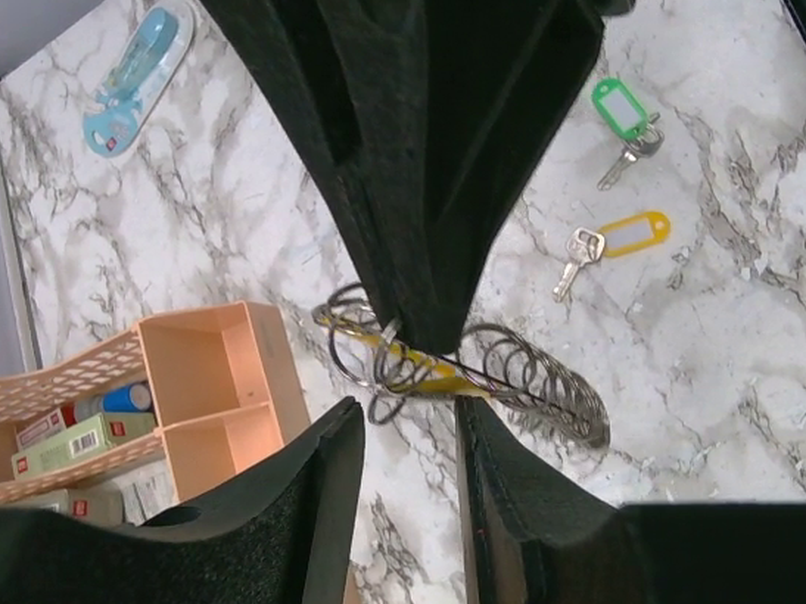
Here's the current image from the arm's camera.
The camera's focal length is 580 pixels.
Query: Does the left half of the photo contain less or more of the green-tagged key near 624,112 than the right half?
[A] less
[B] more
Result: A
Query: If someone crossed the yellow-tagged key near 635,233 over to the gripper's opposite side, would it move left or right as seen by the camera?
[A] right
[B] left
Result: B
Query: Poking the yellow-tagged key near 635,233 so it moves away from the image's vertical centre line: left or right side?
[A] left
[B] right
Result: A
